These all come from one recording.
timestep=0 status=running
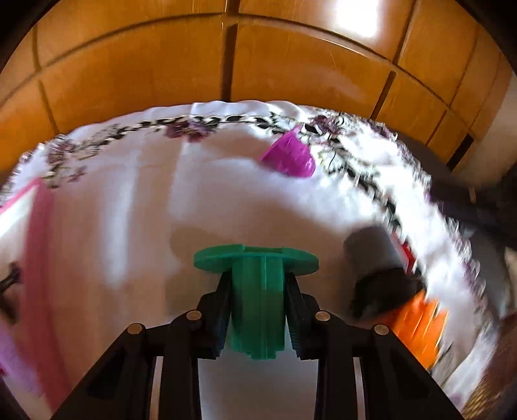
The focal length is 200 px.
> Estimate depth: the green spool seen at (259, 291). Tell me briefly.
That's 9.2 cm.
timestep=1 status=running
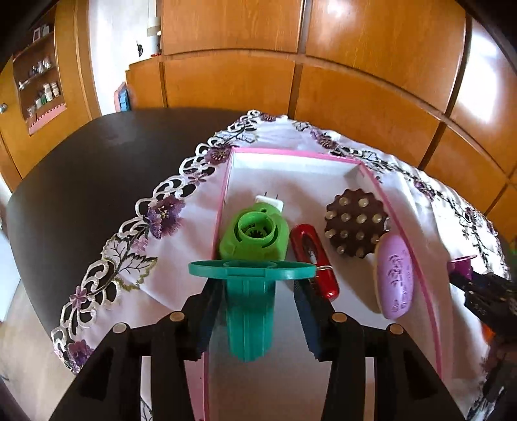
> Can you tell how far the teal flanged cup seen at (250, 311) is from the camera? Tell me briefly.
Around 10.3 cm.
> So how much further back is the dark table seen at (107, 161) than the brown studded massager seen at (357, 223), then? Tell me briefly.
About 12.5 cm further away.
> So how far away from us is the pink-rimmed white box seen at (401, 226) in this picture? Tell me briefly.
Maybe 17.4 cm.
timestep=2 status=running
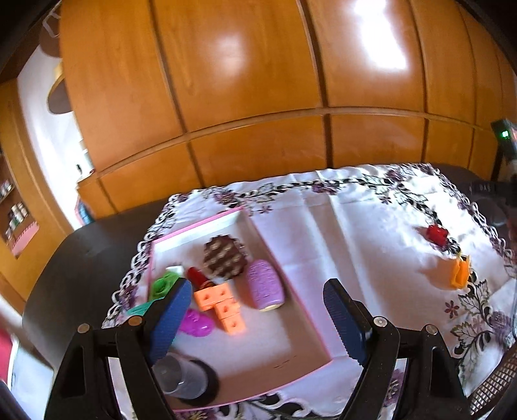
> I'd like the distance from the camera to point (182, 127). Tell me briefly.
The depth is 45.9 cm.
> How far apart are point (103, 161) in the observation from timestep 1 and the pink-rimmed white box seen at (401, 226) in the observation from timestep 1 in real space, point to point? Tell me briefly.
Roughly 48.0 cm in a straight line.
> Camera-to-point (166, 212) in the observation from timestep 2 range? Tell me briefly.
Estimated at 47.7 cm.
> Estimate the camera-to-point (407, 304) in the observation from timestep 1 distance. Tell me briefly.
Roughly 12.5 cm from the viewpoint.
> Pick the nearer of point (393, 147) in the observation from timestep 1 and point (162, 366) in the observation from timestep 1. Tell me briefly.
That's point (162, 366) in the observation from timestep 1.
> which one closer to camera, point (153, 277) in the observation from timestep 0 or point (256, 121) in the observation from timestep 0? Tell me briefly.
Point (153, 277) in the observation from timestep 0 is nearer.
